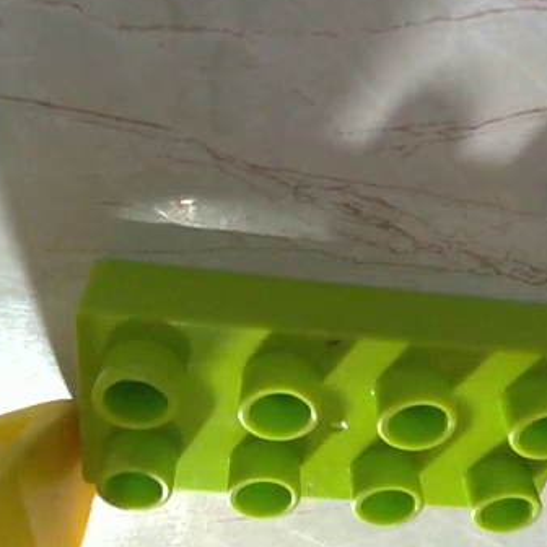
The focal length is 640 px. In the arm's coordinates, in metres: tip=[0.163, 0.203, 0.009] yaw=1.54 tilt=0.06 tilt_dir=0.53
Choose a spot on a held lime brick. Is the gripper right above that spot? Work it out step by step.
Held lime brick: at (292, 315)
Where the gripper would land: (326, 427)
Offset right in the image ≈ -0.004 m
Offset up in the image ≈ 0.026 m
Image right, in the arm's axes = (cos(yaw), sin(yaw)) = (cos(1.54), sin(1.54)) = (0.031, 1.000)
Image up, in the arm's axes = (-sin(yaw), cos(yaw)) = (-1.000, 0.031)
Move = offset right × image right + offset up × image up = -0.004 × (0.031, 1.000) + 0.026 × (-1.000, 0.031) = (-0.026, -0.003) m
New position = tip + move = (0.163, 0.203) + (-0.026, -0.003) = (0.137, 0.200) m
Length of the move = √((-0.026)² + (-0.003)²) = 0.026 m
Lined up (within 0.02 m)? 0.026 ≥ 0.02, so no
